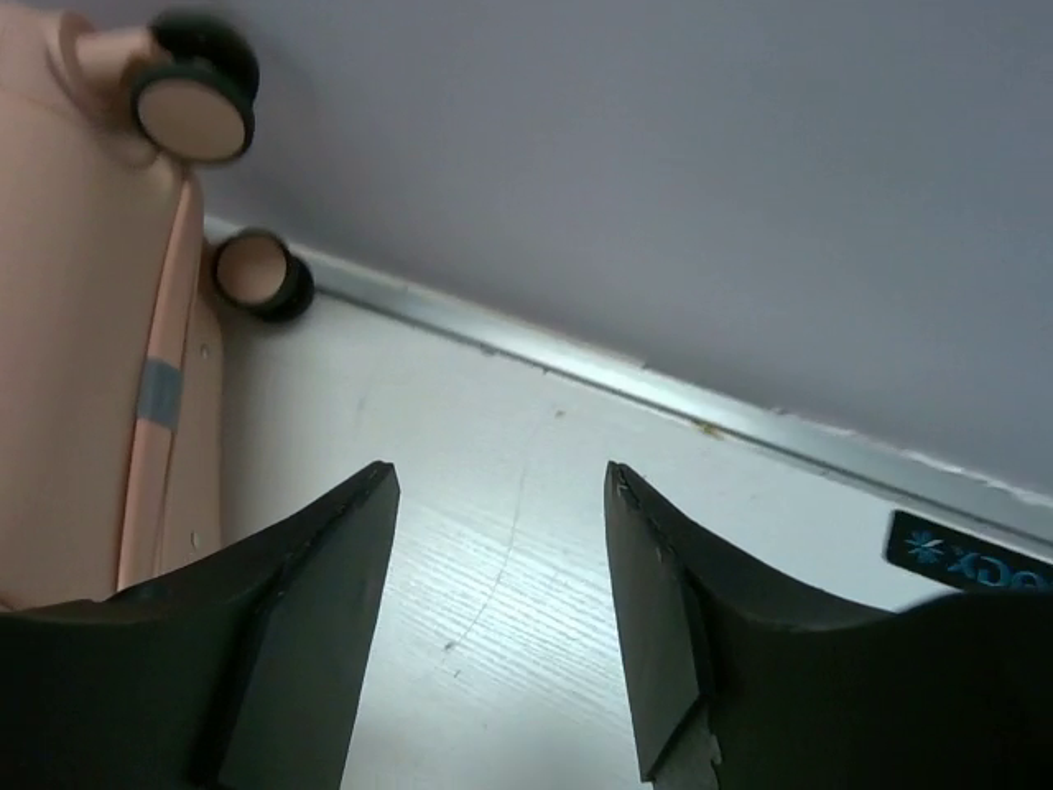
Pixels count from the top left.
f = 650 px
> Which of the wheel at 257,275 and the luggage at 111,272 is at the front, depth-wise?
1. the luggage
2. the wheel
1
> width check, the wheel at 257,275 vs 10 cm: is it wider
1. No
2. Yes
1
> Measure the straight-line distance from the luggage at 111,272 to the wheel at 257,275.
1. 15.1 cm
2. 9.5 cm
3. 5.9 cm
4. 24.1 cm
1
